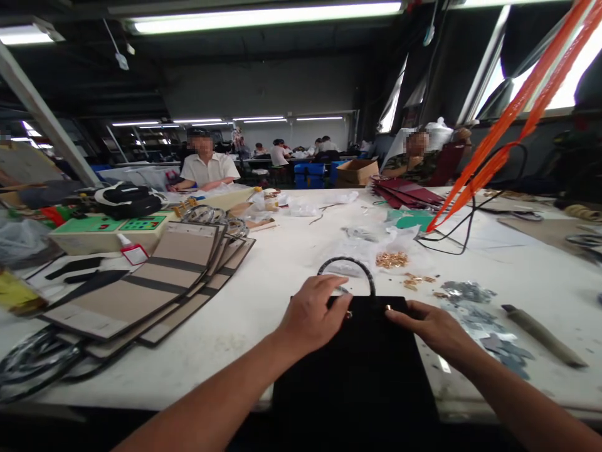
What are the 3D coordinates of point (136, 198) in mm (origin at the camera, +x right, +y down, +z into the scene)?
(-644, -144, 766)

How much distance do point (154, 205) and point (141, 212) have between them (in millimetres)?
59

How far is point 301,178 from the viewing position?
12.186ft

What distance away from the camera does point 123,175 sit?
4422 mm

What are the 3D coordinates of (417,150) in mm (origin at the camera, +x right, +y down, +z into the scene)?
(1053, -905, 1818)

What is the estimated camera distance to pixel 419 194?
4.152 feet

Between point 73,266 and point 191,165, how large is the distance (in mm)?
1663

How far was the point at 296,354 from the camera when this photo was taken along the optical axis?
0.250 m

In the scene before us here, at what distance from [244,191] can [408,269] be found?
29.54 inches

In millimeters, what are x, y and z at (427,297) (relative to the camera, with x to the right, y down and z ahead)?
(331, 251, 522)

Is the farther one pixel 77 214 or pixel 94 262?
pixel 77 214

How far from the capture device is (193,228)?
2.140 feet

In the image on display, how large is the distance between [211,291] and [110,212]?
2.003 ft

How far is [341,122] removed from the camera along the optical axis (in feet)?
19.009

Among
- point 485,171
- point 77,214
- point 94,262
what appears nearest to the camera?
point 485,171

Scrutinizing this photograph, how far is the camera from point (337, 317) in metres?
0.281

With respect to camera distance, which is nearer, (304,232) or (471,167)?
(471,167)

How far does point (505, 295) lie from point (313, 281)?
567mm

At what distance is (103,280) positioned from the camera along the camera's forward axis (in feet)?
1.957

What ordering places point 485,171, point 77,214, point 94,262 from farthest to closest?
point 77,214 → point 94,262 → point 485,171

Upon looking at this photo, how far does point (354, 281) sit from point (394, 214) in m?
0.488

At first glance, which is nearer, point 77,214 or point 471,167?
point 471,167

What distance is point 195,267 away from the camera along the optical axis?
607mm
